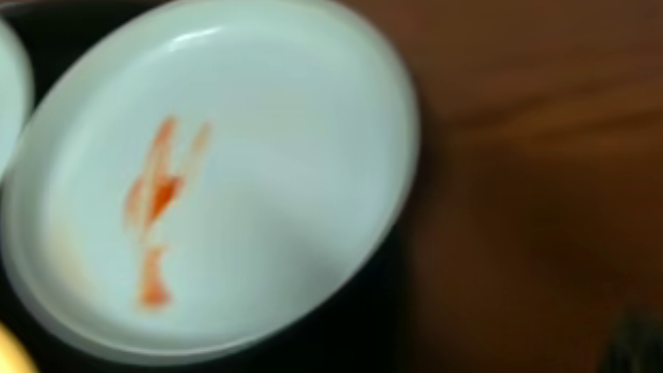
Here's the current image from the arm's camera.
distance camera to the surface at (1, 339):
262mm.
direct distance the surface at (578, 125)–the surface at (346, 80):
109mm.
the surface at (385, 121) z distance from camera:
297mm.
